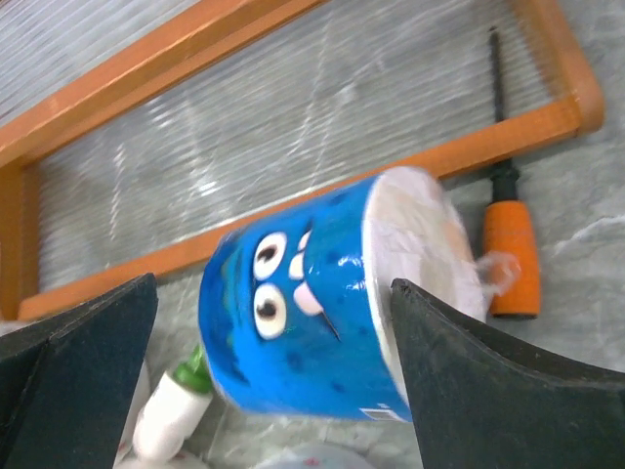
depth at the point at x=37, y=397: 8 cm
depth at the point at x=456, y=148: 25 cm
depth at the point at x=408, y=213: 17 cm
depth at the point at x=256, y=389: 18 cm
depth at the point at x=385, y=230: 16 cm
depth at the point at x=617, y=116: 25 cm
